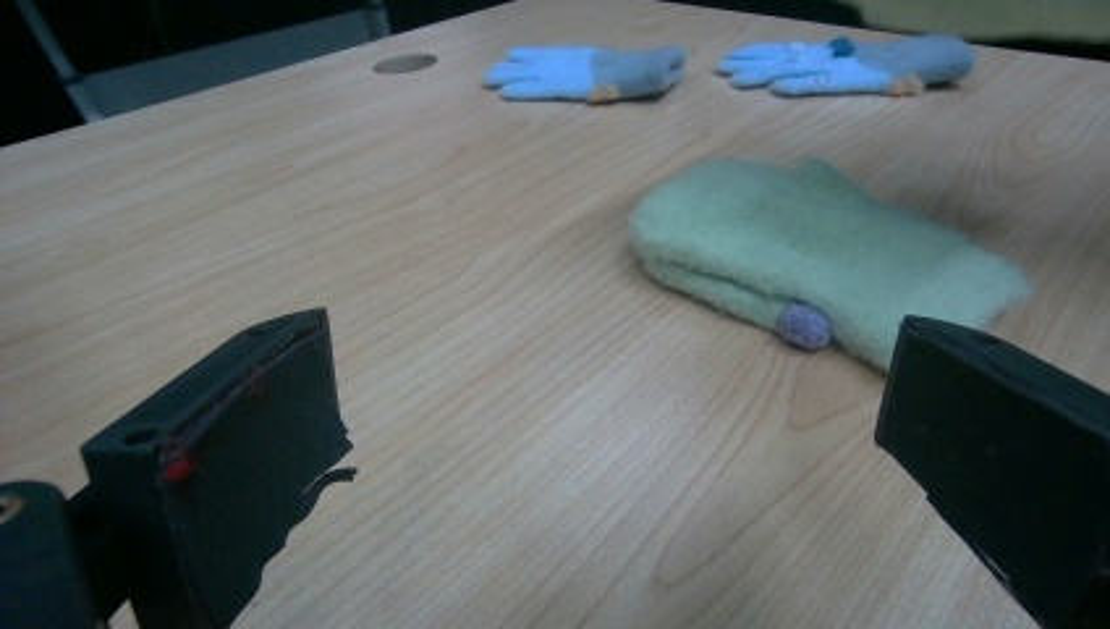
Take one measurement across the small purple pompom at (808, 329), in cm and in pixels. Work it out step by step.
Actual span ≈ 1.6 cm
Opposite edges: (780, 315), (829, 340)
Apparent span = √((829 − 780)² + (340 − 315)²) = 55 px
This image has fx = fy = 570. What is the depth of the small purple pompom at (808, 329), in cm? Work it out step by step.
Depth = focal length × actual span / apparent span = 570 × 1.6 / 55 = 16.6 cm
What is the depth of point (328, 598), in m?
0.126
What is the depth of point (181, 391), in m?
0.064
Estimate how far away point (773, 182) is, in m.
0.205
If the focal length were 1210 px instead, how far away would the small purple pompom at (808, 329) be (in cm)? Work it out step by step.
Depth = focal length × actual span / apparent span = 1210 × 1.6 / 55 = 35.2 cm
